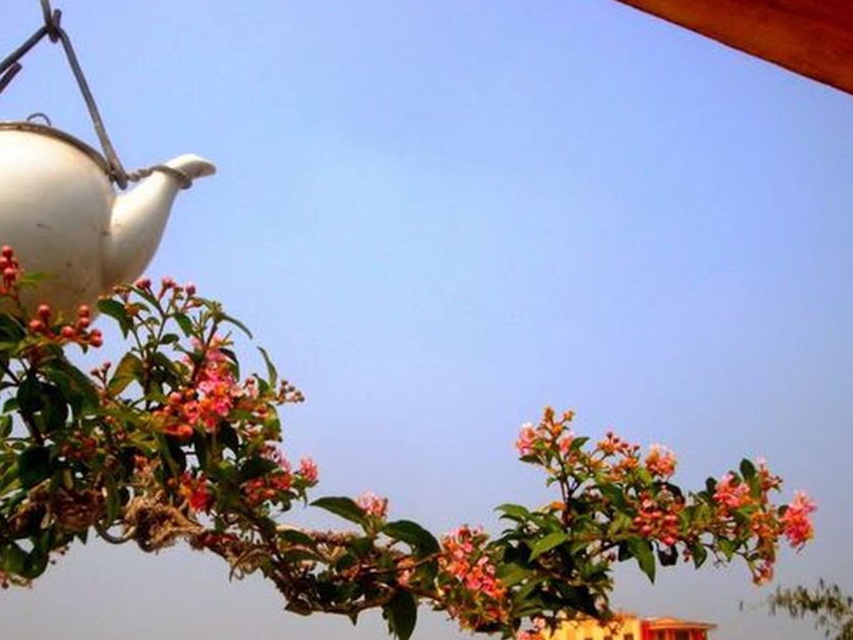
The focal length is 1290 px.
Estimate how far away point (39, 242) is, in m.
0.805
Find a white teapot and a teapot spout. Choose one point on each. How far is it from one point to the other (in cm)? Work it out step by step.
White teapot: pixel (44, 206), depth ~ 80.7 cm
Teapot spout: pixel (147, 217), depth ~ 83.2 cm
Difference across the image ~ 6.1 cm
Depth difference = 83.2 - 80.7 = 2.5 cm
Total distance = sqrt(difference across the image**2 + depth difference**2) = sqrt(6.1**2 + 2.5**2) = 6.6 cm
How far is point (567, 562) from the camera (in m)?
0.855
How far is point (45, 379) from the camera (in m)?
0.779
